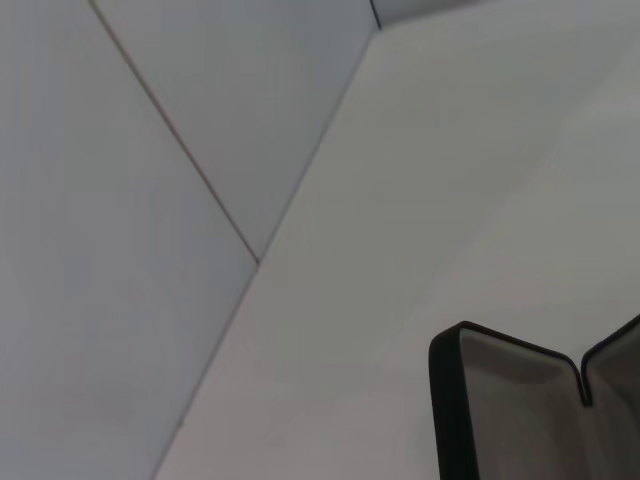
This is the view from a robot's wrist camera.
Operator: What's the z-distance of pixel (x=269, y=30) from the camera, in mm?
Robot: That's 516 millimeters.
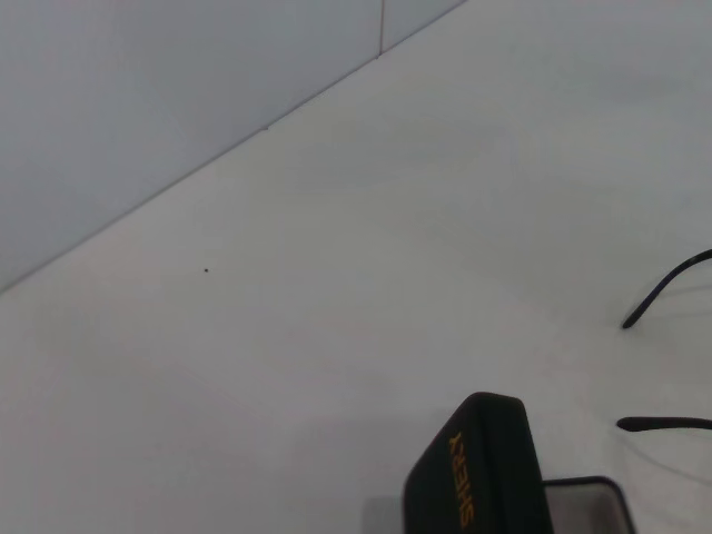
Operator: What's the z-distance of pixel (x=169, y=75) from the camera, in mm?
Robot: That's 374 millimeters.
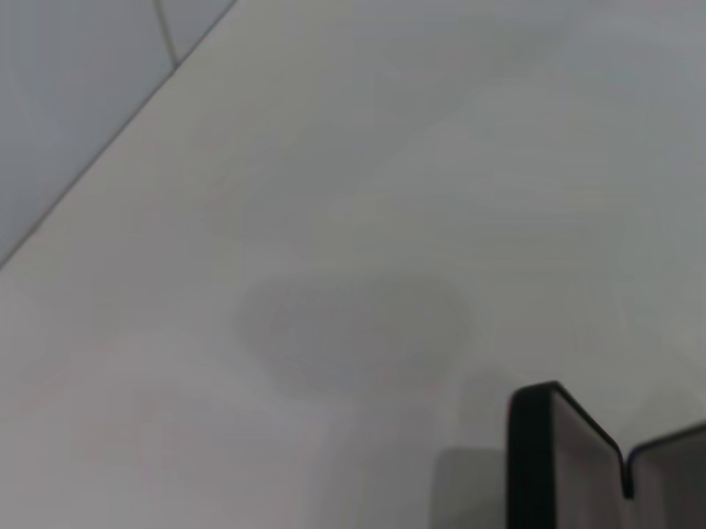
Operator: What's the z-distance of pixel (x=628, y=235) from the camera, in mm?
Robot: That's 327 millimeters.
